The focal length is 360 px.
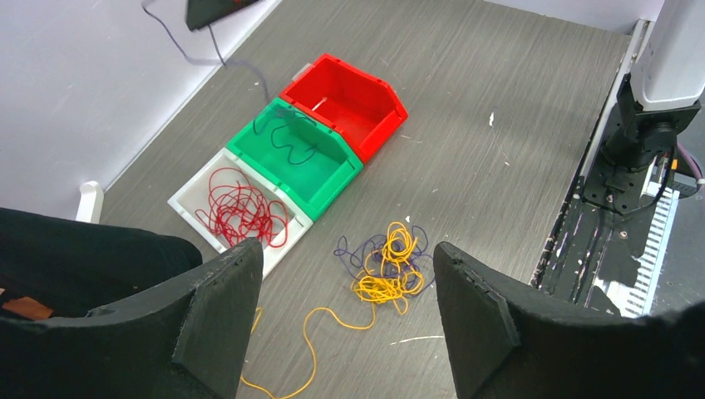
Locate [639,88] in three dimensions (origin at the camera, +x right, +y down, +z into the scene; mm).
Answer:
(343, -135, 423)

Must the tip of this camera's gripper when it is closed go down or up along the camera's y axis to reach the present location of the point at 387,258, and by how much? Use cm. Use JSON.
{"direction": "down", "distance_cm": 6.4}

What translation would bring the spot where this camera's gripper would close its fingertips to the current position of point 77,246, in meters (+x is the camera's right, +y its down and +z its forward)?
(-0.191, 0.014, 0.102)

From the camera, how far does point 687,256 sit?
47.6 cm

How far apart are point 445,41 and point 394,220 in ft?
1.300

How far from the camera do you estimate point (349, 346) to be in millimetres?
488

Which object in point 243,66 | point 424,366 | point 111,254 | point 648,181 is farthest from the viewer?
point 243,66

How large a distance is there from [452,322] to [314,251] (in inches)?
17.56

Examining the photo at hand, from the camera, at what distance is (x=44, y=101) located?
0.543 metres

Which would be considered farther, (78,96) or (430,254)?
(78,96)

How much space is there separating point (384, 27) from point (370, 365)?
646mm

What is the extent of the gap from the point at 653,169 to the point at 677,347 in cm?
64.8

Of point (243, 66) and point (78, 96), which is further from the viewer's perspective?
point (243, 66)

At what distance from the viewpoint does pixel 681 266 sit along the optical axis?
472mm

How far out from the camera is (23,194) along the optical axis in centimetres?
56.8

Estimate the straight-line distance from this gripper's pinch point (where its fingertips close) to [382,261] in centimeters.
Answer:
38.4

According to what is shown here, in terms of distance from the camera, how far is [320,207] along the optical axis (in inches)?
21.53

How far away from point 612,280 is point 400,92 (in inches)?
17.53

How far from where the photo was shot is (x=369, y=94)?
0.619 metres

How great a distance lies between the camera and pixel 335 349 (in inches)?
19.24

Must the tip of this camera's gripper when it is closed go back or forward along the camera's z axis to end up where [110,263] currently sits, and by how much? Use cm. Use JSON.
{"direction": "forward", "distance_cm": 11.8}

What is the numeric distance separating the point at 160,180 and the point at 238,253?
619mm

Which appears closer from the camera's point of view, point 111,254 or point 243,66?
point 111,254

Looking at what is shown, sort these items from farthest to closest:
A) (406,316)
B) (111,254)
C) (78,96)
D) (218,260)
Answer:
(78,96), (406,316), (111,254), (218,260)

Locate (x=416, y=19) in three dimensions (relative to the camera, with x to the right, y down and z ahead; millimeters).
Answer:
(136, -381, 746)

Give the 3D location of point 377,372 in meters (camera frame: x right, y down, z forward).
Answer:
(0.034, 0.224, 0.469)

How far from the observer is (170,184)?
2.123 ft
